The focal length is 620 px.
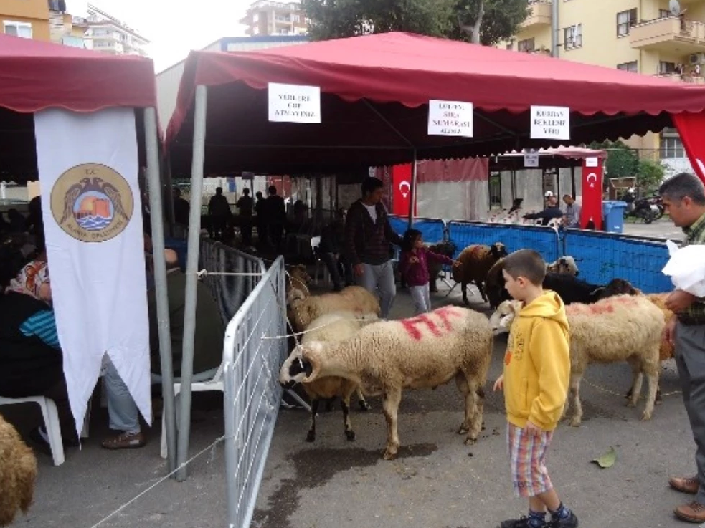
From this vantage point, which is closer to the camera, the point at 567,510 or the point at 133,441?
the point at 567,510

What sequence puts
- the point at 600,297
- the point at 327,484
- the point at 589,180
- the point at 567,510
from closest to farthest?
the point at 567,510, the point at 327,484, the point at 600,297, the point at 589,180

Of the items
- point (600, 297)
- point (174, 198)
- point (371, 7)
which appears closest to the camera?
point (600, 297)

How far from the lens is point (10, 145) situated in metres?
9.17

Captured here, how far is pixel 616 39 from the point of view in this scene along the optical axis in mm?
35255

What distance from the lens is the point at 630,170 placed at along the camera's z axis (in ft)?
96.1

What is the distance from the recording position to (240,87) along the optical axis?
5.52 m

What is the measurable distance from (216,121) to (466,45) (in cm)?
325

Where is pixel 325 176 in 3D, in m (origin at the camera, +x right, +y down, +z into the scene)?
(-0.75, -2.50, 17.57)

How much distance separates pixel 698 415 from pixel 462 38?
78.9ft

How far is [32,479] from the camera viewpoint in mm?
3312

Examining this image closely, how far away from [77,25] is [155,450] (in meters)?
87.3

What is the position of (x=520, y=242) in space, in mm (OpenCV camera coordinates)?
(2720, -349, 9861)

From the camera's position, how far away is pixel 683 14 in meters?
34.8

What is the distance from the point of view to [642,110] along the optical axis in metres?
5.10

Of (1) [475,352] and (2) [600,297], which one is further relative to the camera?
(2) [600,297]

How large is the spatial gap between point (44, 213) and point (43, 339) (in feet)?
3.39

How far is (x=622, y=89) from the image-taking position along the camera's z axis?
16.5ft

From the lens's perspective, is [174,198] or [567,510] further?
[174,198]

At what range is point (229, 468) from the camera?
9.58 ft

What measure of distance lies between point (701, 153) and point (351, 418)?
12.8ft

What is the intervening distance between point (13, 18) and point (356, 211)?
121 ft

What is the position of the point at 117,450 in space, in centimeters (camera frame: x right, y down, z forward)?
(-176, 140, 474)
